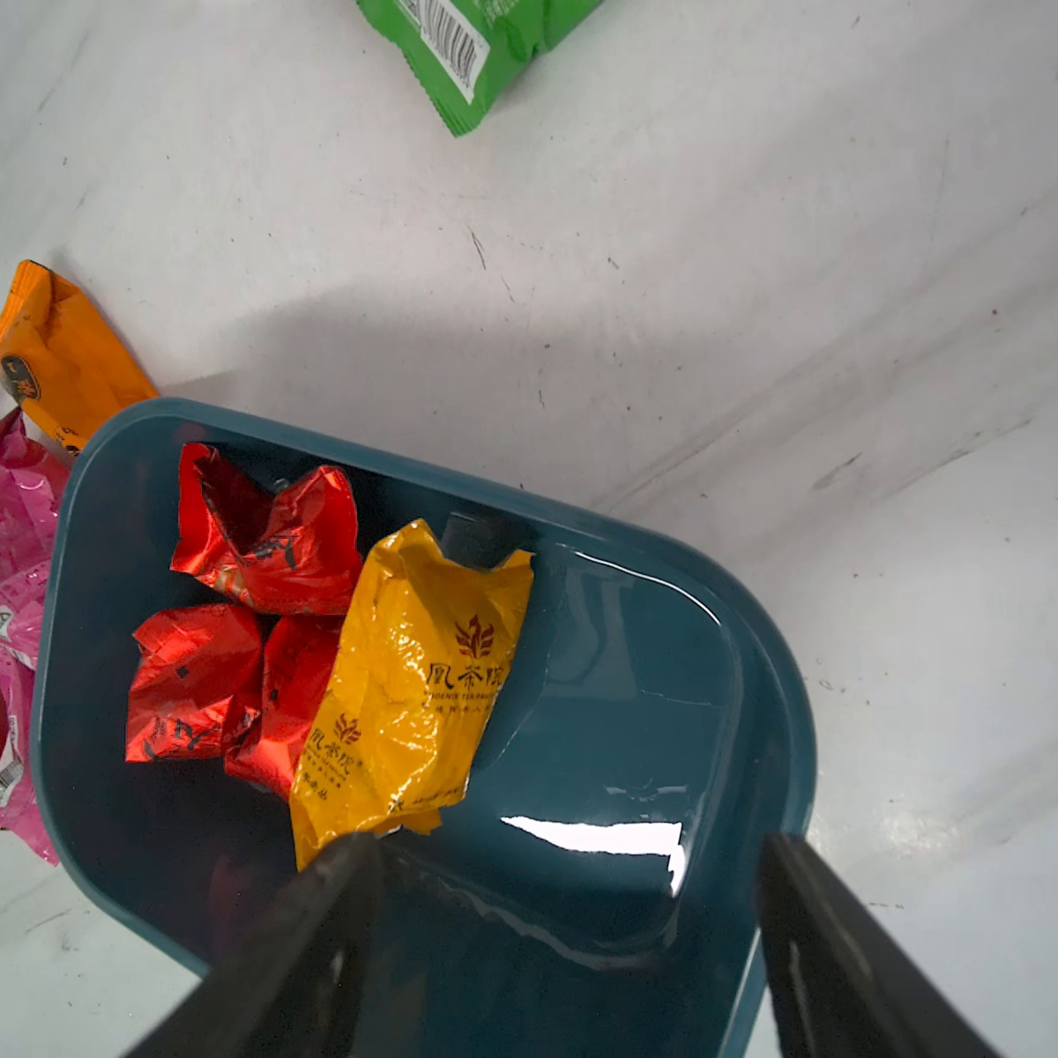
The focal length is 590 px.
Width-wise, the red sachet at (x=193, y=711) comes in at 2 inches.
The red sachet at (x=193, y=711) lies at roughly 8 inches from the camera.
The camera is separated from the smoother yellow sachet at (x=434, y=619) by 7 inches.
